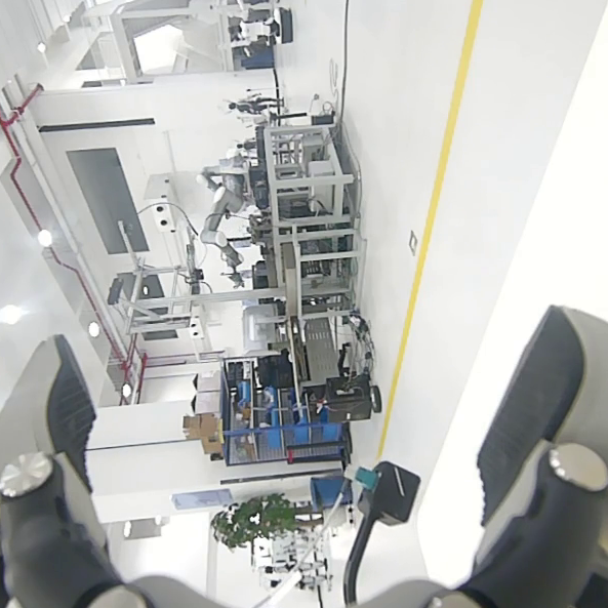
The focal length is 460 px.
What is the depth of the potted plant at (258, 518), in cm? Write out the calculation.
True size ≈ 115.4 cm
Edge pixels: (213, 533), (295, 506)
Size in pixels = √((295 - 213)² + (533 - 506)²) = 86 px
Distance = focal length · true size / size in pixels = 460 · 115.4 / 86 = 617.3 cm
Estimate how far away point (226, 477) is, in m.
5.618
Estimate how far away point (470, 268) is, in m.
2.128
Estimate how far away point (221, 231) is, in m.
4.596
